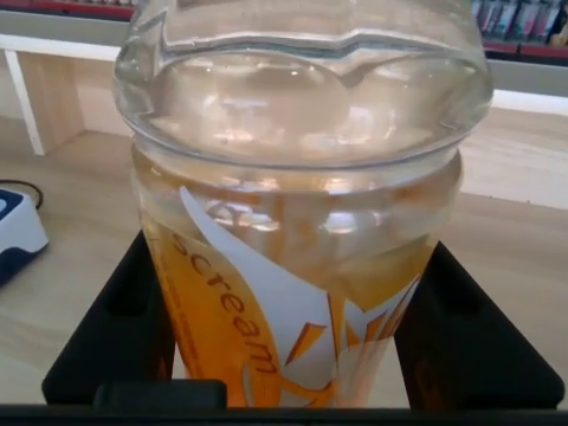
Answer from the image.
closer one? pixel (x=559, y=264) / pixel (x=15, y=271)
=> Pixel (x=15, y=271).
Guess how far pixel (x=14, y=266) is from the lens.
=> Close to 34.7 cm.
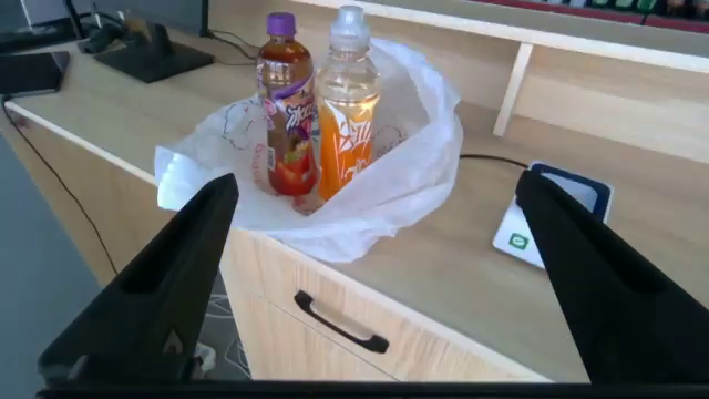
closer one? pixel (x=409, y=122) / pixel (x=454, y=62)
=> Pixel (x=409, y=122).
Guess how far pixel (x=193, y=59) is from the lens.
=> Close to 80.0 cm.
